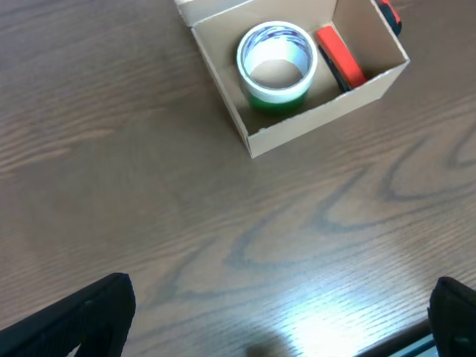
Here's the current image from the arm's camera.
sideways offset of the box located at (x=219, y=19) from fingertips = 6.5 centimeters left.
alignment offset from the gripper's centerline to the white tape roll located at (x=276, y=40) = 0.5 centimeters left, 5.2 centimeters up.
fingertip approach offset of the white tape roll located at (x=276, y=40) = 35.1 centimeters.
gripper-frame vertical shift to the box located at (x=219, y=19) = 7.4 centimeters up.
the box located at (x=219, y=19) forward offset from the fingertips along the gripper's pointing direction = 31.7 centimeters.
